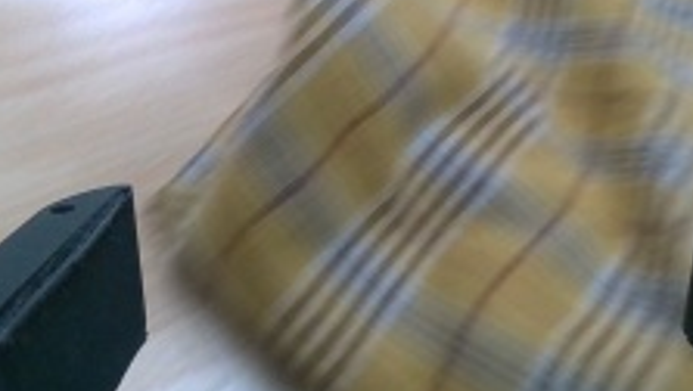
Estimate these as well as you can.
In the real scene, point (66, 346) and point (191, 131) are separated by 3.9 inches, point to point.
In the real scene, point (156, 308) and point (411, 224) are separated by 2.2 inches, point to point.
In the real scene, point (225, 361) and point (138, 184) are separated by 1.9 inches, point to point.
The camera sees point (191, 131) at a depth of 6.7 inches.
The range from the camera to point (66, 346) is 3.0 inches.
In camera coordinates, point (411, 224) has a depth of 5.9 inches.
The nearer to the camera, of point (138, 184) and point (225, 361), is point (225, 361).
